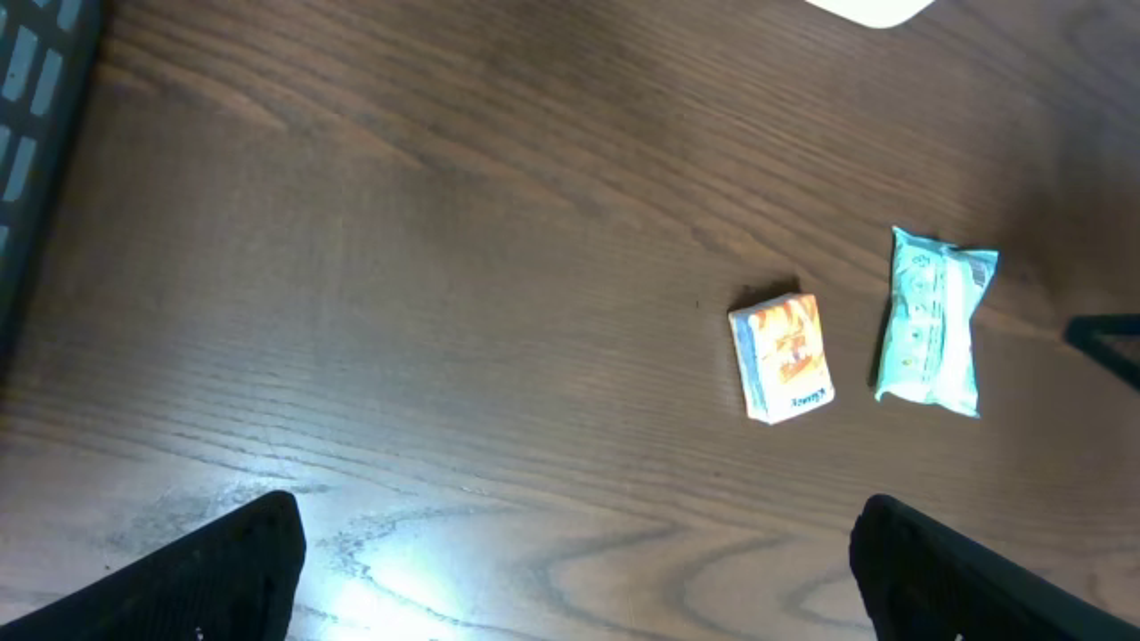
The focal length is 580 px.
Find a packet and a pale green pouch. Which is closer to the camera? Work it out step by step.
Packet: at (777, 335), depth ≈ 36.3 cm
Pale green pouch: at (939, 275), depth ≈ 43.2 cm
Comparison: 36.3 < 43.2
Closer to the camera: packet
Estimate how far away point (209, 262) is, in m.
0.292
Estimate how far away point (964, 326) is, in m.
0.447
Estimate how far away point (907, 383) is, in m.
0.432
